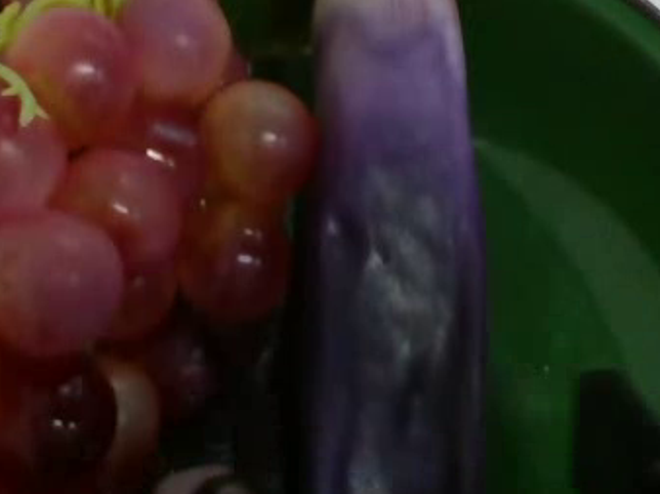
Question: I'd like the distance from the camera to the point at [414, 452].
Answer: Roughly 18.2 cm.

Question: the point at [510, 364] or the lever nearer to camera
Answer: Can't see any lever.

